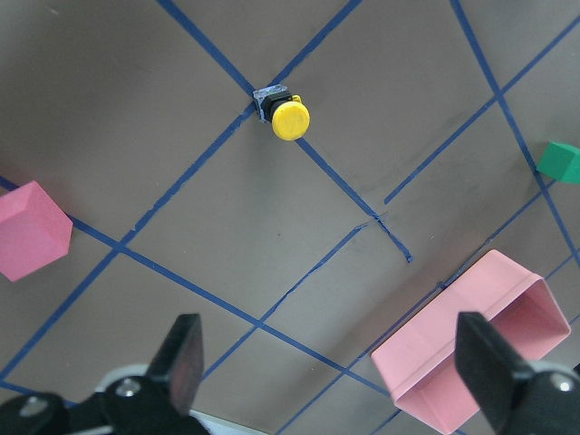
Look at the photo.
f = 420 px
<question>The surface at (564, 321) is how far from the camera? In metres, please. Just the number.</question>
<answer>0.768</answer>
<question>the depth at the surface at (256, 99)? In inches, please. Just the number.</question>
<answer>17.5</answer>
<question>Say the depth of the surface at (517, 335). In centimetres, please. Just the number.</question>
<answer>85.3</answer>
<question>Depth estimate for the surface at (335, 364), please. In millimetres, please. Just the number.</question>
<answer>757</answer>
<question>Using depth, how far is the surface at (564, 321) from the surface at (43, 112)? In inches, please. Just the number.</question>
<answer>34.0</answer>
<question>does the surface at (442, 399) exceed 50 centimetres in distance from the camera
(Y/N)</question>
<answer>Y</answer>
